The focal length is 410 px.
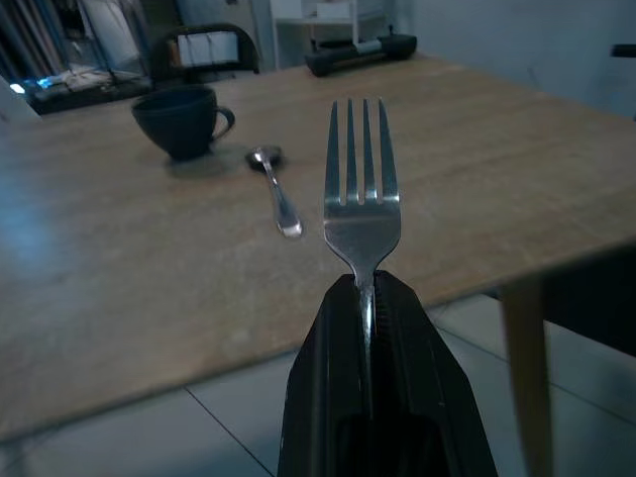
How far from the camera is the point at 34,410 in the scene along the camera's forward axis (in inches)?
7.64

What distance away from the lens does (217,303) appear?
0.249m

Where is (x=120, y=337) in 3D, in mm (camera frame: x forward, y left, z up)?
(233, 113, -56)

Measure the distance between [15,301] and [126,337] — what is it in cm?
10.6

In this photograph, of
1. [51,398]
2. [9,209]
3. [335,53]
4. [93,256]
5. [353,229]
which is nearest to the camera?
[353,229]

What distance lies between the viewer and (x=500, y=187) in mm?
338

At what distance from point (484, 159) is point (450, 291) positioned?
0.214 meters

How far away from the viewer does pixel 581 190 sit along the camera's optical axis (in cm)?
31.6

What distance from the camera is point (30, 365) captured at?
8.72 inches

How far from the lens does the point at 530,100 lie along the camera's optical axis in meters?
0.537

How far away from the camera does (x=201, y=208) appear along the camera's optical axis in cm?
37.5

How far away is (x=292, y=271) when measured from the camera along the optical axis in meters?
0.269

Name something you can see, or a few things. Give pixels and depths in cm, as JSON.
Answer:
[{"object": "fork", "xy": [362, 231], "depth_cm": 12.1}]

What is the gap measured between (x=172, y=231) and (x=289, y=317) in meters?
0.162

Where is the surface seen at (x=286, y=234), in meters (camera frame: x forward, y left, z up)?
(0.311, 0.024, 0.003)

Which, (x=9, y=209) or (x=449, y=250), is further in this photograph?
(x=9, y=209)

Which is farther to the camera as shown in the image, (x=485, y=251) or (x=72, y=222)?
(x=72, y=222)

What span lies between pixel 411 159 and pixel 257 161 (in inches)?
6.29
